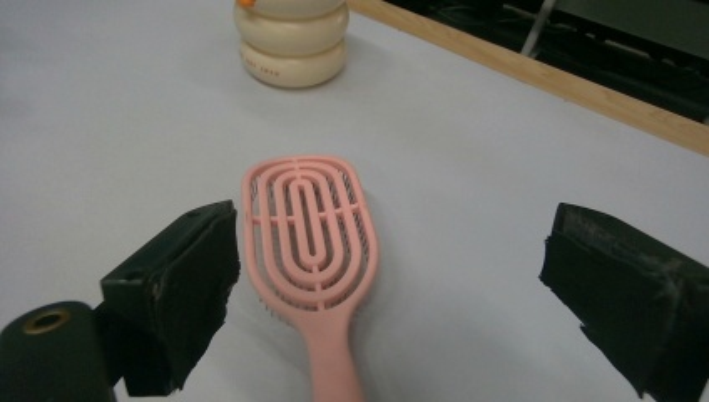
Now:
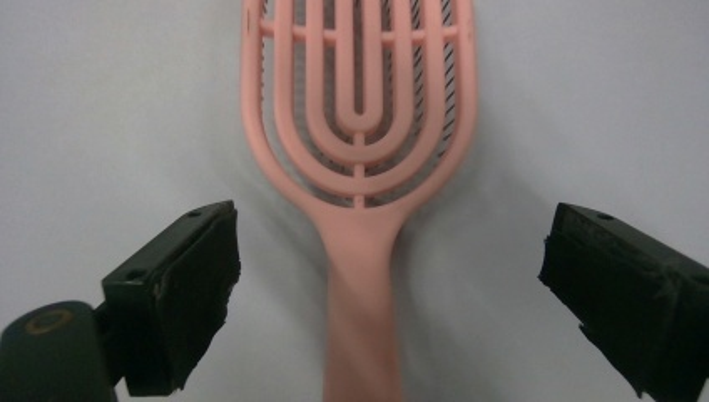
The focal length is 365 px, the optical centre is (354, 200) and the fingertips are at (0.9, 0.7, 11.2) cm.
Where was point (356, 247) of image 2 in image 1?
[325, 335]
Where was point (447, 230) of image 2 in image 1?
[386, 326]
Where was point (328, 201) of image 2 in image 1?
[302, 308]
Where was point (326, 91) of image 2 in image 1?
[292, 247]
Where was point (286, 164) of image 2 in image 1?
[275, 290]
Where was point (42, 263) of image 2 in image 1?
out of view
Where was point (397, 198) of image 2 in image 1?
[343, 300]
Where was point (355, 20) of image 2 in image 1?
[303, 209]
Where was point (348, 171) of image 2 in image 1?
[312, 289]
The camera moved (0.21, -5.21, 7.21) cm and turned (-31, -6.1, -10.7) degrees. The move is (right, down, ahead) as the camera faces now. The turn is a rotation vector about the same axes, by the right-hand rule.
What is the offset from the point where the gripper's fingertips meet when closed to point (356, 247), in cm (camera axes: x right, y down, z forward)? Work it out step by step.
Same point in image 1: (325, 335)
Lens distortion: small
Without the rotation = (325, 335) rotated by (31, 6.1, 10.7) degrees = (360, 128)
Disparity in y = 128 - 247 = -119 px
Pixels from centre = 128 - 200 = -72 px
Depth = (focal length × move down - pixels from centre × move ahead) / disparity = (365 × (-5.21) - (-72) × 7.21) / (-119) = (-1901.65 - (-519.12)) / (-119) = -1382.53 / (-119) = 11.6 cm
Right of the camera = (x - centre x) × depth / focal length = (356 - 354) × 11.6 / 365 = 0.1 cm
Down from the camera = (y - centre y) × depth / focal length = (247 - 200) × 11.6 / 365 = 1.5 cm
Offset = (right, down, depth) - fingertips = (0.1, 1.5, 11.6) - (0.9, 0.7, 11.2) = (-0.8, 0.8, 0.4) cm
Would the fingertips close on that exact spot? yes
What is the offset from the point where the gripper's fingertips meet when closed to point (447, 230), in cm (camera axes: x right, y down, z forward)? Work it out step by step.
Same point in image 1: (386, 326)
Lens distortion: small
Without the rotation = (386, 326) rotated by (31, 6.1, 10.7) degrees = (419, 131)
Disparity in y = 131 - 230 = -99 px
Pixels from centre = 131 - 200 = -69 px
Depth = (focal length × move down - pixels from centre × move ahead) / disparity = (365 × (-5.21) - (-69) × 7.21) / (-99) = (-1901.65 - (-497.49)) / (-99) = -1404.16 / (-99) = 14.2 cm
Right of the camera = (x - centre x) × depth / focal length = (447 - 354) × 14.2 / 365 = 3.6 cm
Down from the camera = (y - centre y) × depth / focal length = (230 - 200) × 14.2 / 365 = 1.2 cm
Offset = (right, down, depth) - fingertips = (3.6, 1.2, 14.2) - (0.9, 0.7, 11.2) = (2.7, 0.5, 3.0) cm
Would the fingertips close on that exact spot? no
